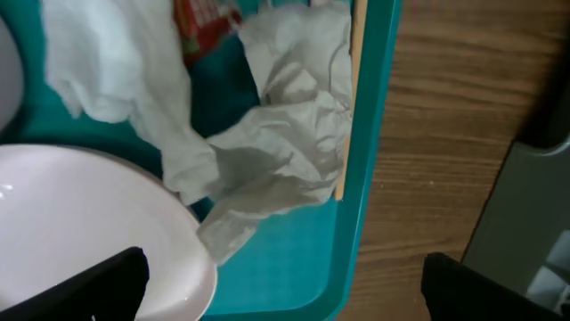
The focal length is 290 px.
Input: please estimate depth for the surface at (x=511, y=168)
(Unit: centimeters) A rough figure will do.
Output: It's about 21cm away.
Input: please estimate depth for the surface at (x=549, y=68)
(Unit: centimeters) A rough figure will do.
Output: It's about 19cm away.
Input: please estimate depth for the surface at (x=193, y=185)
(Unit: centimeters) A rough figure will do.
Output: It's about 16cm away.
Input: please estimate depth for the surface at (x=460, y=249)
(Unit: centimeters) A rough figure will do.
Output: It's about 25cm away.
Input: please estimate depth for the surface at (x=137, y=258)
(Unit: centimeters) A rough figure will do.
Output: It's about 9cm away.
Input: please estimate depth for the surface at (x=158, y=274)
(Unit: centimeters) A rough figure will do.
Output: It's about 22cm away.
Input: Find the real distance, not the image one, between the surface at (x=193, y=185) and the surface at (x=137, y=258). (Unit: centimeters) A rough figure will do.
Output: Roughly 7cm.
Input: what is distance of the surface at (x=234, y=138) to the camera
(Unit: centimeters) A rough figure will do.
Output: I'd estimate 15cm.
